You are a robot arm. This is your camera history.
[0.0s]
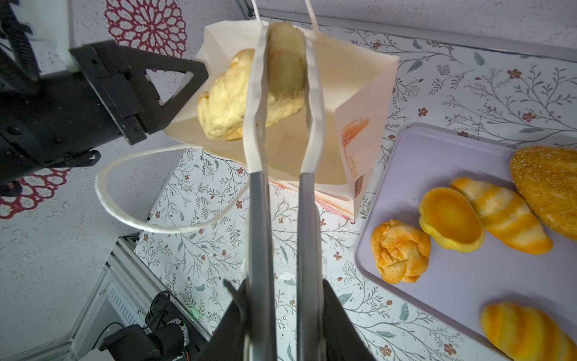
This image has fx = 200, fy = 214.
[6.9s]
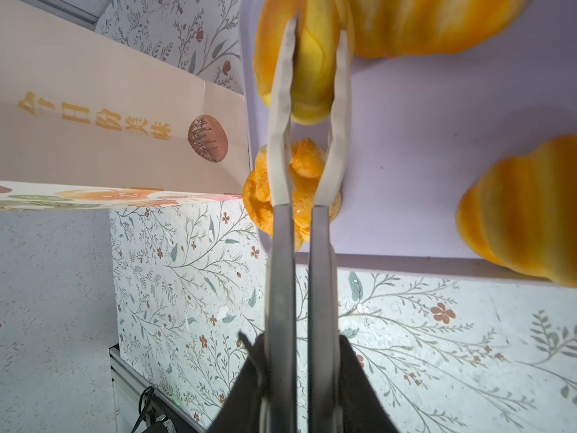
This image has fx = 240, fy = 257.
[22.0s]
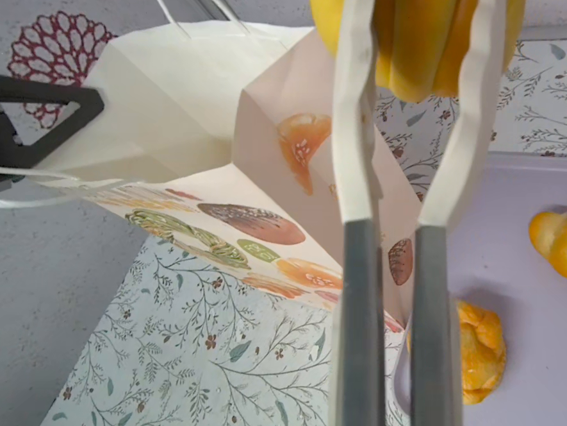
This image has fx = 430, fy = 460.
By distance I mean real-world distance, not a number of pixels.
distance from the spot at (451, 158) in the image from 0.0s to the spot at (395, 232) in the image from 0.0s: 0.162 m
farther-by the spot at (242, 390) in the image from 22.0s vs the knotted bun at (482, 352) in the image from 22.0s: 0.195 m
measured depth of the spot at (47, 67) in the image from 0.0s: 0.354 m
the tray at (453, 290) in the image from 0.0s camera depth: 0.308 m
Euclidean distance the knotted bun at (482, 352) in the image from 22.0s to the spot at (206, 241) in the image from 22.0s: 0.247 m
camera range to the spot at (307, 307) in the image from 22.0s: 0.510 m
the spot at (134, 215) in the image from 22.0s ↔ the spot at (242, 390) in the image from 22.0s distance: 0.230 m
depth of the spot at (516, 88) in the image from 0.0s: 0.341 m
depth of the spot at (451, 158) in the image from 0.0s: 0.344 m
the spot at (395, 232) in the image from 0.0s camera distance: 0.309 m
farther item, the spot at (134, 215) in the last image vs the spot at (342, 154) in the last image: The spot at (134, 215) in the last image
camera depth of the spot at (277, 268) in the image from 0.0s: 0.407 m
